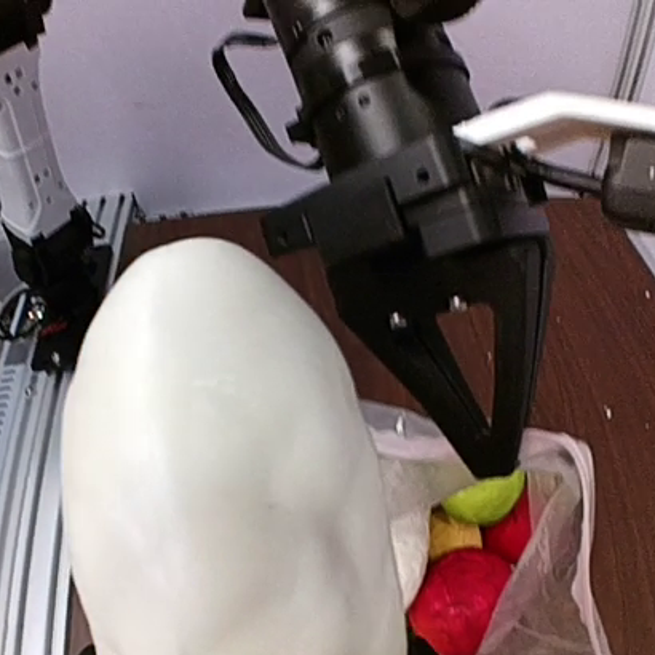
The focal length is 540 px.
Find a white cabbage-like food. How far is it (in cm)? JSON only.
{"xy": [227, 526], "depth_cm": 6.5}
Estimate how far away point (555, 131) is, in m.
0.119
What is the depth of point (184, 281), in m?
0.077
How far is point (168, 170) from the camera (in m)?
0.717
